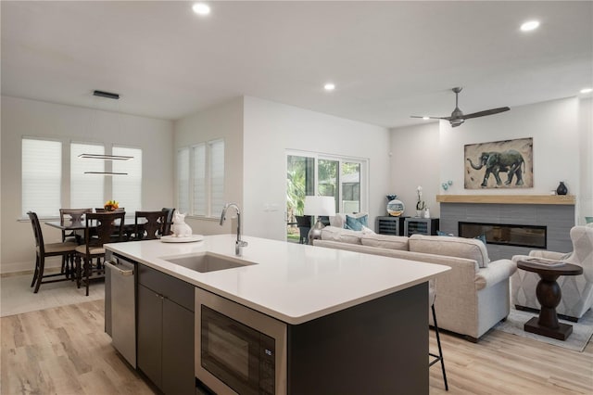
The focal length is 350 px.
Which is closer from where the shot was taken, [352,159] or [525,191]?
[525,191]

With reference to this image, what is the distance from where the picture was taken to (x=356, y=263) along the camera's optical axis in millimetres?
1986

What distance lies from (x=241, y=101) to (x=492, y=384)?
4.55 meters

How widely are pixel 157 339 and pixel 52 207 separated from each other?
5052 millimetres

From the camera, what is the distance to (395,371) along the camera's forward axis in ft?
5.30

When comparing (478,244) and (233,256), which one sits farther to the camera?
(478,244)

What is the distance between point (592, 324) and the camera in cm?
336

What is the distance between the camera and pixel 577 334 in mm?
3119

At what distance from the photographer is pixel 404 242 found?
3.31 m

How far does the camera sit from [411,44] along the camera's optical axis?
3510mm

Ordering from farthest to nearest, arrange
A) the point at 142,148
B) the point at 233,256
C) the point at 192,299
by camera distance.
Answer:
1. the point at 142,148
2. the point at 233,256
3. the point at 192,299

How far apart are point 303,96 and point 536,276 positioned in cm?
377

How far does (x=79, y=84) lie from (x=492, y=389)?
5.65 meters

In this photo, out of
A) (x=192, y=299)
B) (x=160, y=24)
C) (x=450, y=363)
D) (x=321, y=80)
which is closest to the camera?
(x=192, y=299)

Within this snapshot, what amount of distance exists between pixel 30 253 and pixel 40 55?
3470 mm

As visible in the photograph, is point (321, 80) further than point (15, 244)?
No

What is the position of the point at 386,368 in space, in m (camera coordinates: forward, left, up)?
(1.56, -0.40, -0.77)

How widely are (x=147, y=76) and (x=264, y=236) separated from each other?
9.09 ft

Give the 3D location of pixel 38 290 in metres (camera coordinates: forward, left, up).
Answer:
(4.49, 3.32, -1.20)

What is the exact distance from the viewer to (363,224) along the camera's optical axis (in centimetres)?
557

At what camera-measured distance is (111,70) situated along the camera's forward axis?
4.21 meters

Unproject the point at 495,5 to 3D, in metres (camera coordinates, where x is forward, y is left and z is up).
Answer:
(2.79, -1.59, 1.54)

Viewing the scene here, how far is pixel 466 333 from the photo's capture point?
297cm
